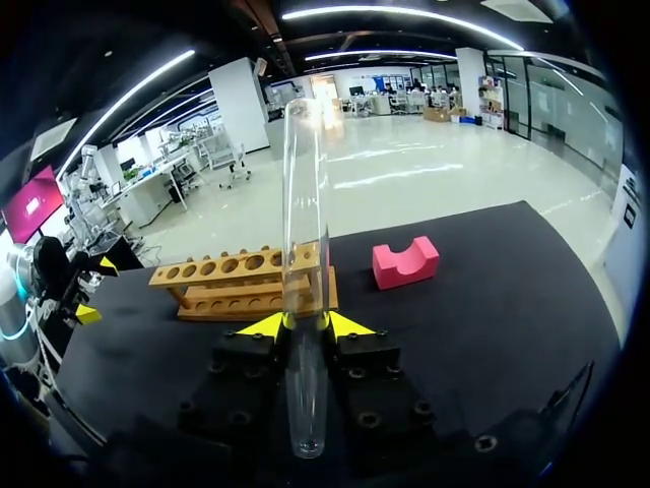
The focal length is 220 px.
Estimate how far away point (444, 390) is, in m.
0.135
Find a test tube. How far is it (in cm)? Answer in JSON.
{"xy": [306, 175], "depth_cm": 9.6}
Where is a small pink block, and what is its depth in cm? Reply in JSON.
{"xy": [413, 264], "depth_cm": 24.6}
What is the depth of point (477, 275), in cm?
22.7
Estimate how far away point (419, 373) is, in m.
0.159
